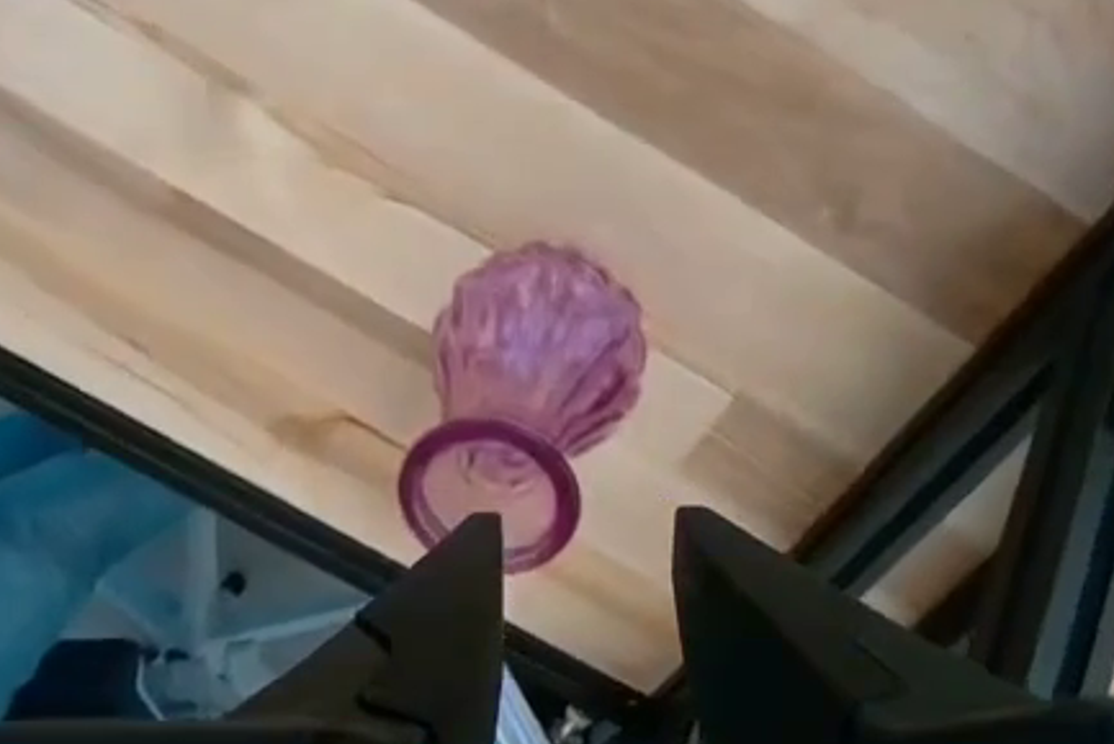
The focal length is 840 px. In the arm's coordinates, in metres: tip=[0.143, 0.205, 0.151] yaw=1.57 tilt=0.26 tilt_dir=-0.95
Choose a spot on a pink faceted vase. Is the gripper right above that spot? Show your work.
Pink faceted vase: at (541, 348)
Spot straight below the gripper: (665, 202)
Gap right in the image ≈ -0.025 m
Gap up in the image ≈ -0.019 m
Image right, in the arm's axes = (cos(yaw), sin(yaw)) = (cos(1.57), sin(1.57)) = (0.001, 1.000)
Image up, in the arm's axes = (-sin(yaw), cos(yaw)) = (-1.000, 0.001)
Move = gap right × image right + gap up × image up = -0.025 × (0.001, 1.000) + (-0.019) × (-1.000, 0.001) = (0.019, -0.025) m
New position = tip + move = (0.143, 0.205) + (0.019, -0.025) = (0.162, 0.180) m
Distance to move = √(0.019² + (-0.025)²) = 0.031 m
Lined up (within 0.02 m)? 0.031 ≥ 0.02, so no
